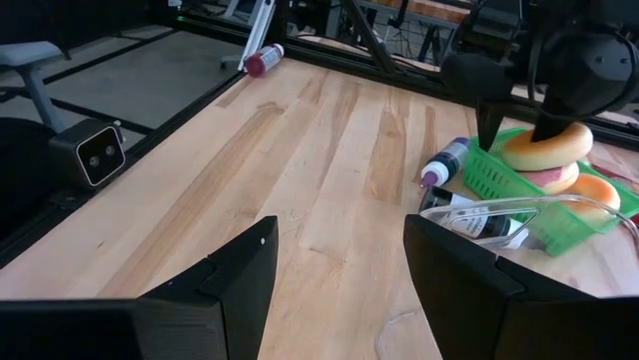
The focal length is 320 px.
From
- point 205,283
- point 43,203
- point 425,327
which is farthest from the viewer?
point 43,203

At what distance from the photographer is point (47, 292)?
22.1cm

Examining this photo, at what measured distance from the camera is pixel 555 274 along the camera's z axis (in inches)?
12.23

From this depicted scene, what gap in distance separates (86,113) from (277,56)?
173.7 cm

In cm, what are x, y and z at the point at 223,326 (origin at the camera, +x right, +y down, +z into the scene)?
(-1.8, 2.8, 6.0)

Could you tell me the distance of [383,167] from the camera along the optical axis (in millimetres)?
401

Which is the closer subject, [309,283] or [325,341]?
[325,341]

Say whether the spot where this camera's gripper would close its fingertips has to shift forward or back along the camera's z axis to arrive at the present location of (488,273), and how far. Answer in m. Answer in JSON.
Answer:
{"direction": "back", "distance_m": 0.043}

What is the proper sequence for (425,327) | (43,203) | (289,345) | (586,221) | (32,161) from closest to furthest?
(289,345), (425,327), (43,203), (586,221), (32,161)

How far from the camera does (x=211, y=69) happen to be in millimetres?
2482

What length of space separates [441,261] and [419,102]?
0.536 metres

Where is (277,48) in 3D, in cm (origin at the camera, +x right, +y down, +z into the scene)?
(-7.2, -22.5, 57.2)

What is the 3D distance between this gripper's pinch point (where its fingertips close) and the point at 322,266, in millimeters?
177

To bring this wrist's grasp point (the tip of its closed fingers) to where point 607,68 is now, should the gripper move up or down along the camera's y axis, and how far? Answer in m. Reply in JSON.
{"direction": "up", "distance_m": 0.102}

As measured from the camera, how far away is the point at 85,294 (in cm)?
22.5

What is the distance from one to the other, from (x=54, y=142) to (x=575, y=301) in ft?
1.095

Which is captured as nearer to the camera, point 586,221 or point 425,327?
point 425,327

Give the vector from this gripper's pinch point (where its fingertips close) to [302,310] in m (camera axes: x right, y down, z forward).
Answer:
(-0.022, 0.082, 0.134)

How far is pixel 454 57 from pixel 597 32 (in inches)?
4.24

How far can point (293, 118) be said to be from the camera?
1.501 feet

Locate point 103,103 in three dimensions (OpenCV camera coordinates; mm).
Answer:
(-1258, -428, 1889)

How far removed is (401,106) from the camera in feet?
1.789

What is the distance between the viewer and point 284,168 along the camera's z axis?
36.9cm

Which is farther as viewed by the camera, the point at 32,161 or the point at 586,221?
the point at 32,161

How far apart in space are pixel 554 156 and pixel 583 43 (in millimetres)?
111

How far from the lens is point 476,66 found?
30.0cm
